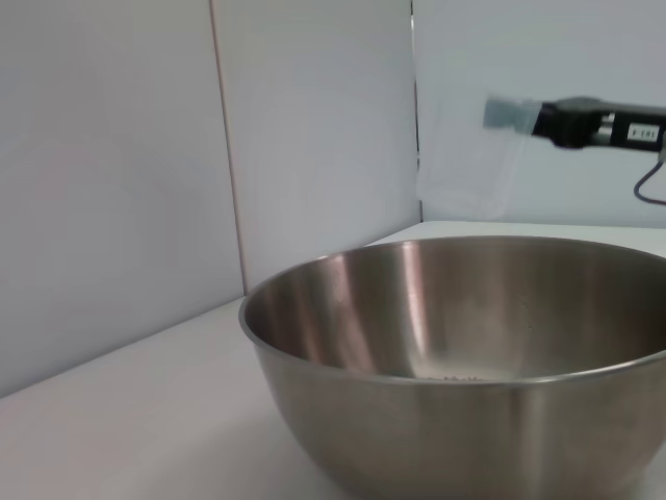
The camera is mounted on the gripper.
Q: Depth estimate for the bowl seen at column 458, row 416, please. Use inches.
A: The bowl seen at column 458, row 416 sits about 8.5 inches away.
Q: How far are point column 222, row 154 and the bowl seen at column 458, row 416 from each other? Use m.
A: roughly 0.442 metres
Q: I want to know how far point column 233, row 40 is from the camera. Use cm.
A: Roughly 61.0 centimetres from the viewpoint.
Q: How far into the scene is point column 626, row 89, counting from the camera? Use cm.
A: The camera is 74.2 centimetres from point column 626, row 89.
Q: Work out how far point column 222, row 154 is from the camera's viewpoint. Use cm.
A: Its depth is about 60.7 centimetres.
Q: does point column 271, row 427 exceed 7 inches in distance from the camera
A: Yes.
